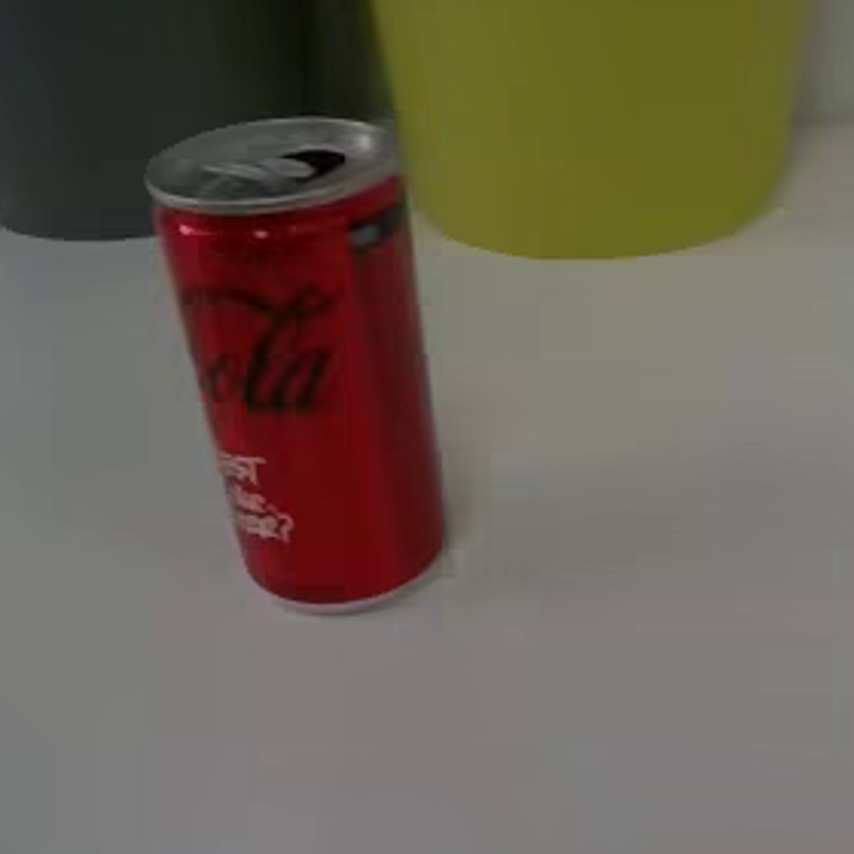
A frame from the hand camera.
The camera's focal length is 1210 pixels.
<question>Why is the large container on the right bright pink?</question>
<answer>It isn't pink; the large container on the right is yellow-green.</answer>
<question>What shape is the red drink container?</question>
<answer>A cylinder</answer>
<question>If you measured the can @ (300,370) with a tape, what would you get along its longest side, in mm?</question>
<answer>109 mm</answer>
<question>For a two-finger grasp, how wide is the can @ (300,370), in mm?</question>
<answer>48 mm</answer>
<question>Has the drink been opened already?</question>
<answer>Yes, there is a dark opening in its top.</answer>
